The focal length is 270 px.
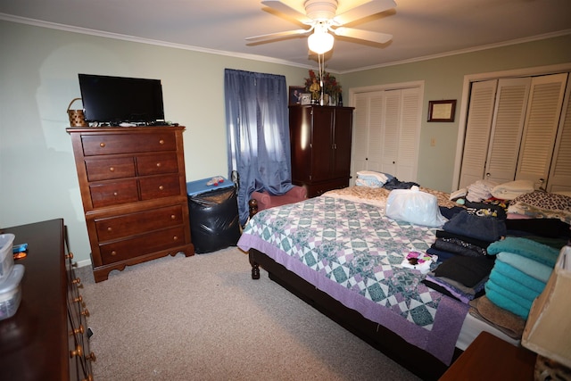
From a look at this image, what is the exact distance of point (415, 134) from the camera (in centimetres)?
429

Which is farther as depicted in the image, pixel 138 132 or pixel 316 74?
pixel 316 74

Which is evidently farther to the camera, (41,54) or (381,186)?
(381,186)

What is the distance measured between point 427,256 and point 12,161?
3702 millimetres

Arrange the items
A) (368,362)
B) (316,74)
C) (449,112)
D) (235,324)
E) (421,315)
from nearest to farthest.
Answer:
1. (421,315)
2. (368,362)
3. (235,324)
4. (449,112)
5. (316,74)

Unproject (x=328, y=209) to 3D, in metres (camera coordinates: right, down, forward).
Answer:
(0.43, 0.19, 2.71)

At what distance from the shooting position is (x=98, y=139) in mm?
2639

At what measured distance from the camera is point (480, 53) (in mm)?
3484

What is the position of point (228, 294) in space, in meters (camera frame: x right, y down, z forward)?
(-0.54, 1.00, 2.62)

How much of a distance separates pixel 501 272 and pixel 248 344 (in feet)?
5.47

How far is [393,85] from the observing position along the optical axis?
439 centimetres

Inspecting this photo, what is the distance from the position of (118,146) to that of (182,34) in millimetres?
1380

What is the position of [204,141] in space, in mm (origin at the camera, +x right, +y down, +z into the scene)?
(-1112, -676, 3752)

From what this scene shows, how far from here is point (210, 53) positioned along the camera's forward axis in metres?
3.60

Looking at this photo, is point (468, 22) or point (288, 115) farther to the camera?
point (288, 115)

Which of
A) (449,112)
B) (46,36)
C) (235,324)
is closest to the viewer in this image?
(235,324)

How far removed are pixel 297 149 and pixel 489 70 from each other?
2.73 m

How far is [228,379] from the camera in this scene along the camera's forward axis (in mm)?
1719

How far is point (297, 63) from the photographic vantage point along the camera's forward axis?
4.41 meters

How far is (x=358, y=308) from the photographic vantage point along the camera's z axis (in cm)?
171

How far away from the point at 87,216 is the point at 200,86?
204 cm

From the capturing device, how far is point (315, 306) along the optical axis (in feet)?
7.52

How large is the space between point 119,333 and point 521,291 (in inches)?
101
